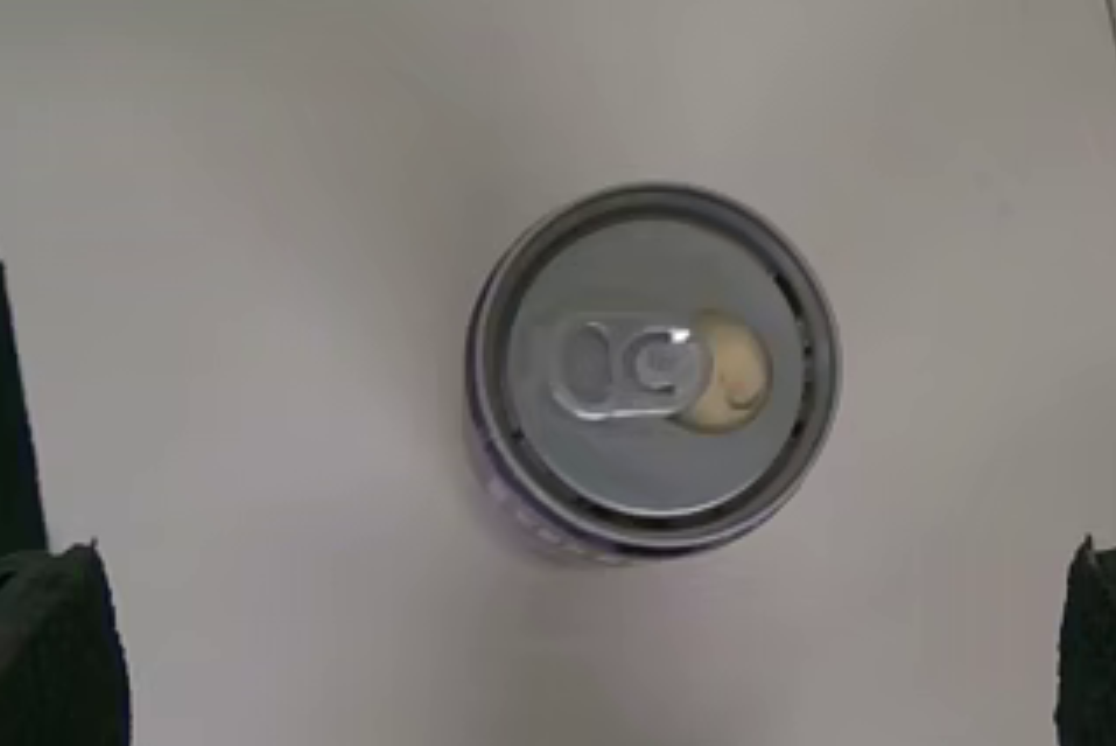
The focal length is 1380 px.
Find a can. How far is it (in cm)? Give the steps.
Location: (655, 337)
Edges: (467, 374), (837, 374)
Span in pixels = 837 - 467 = 370 px
True span ≈ 5.6 cm
Depth = focal length × true span / span in pixels = 1380 × 5.6 / 370 = 20.9 cm
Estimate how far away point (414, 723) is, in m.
0.340
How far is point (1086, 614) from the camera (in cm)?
11.1
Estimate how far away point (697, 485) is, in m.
0.205
